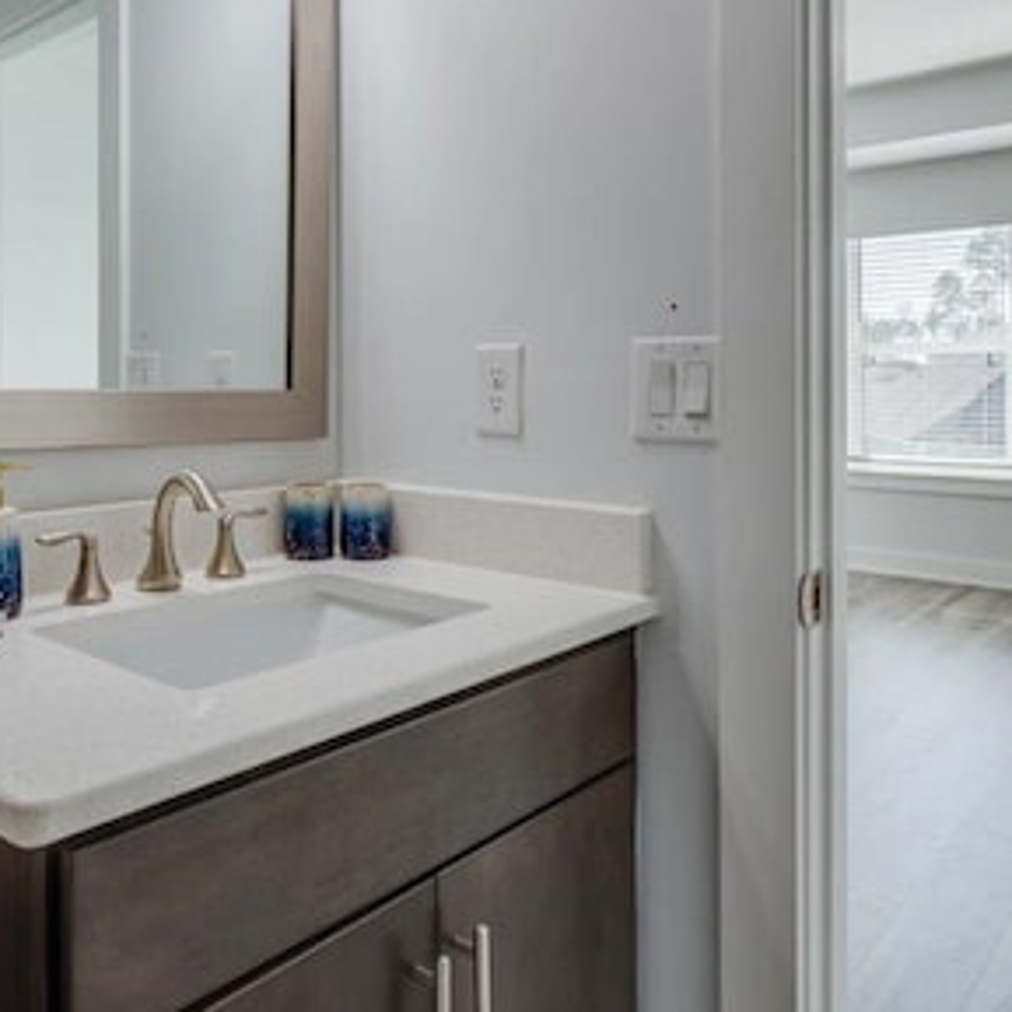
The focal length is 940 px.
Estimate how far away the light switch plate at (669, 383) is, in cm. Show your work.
Opposite edges: (675, 336), (674, 442)
Actual span: about 12.8 cm
Apparent span = sqrt((675 - 674)^2 + (442 - 336)^2) = 106 px
Depth = focal length * actual span / apparent span = 940 * 12.8 / 106 = 113.5 cm
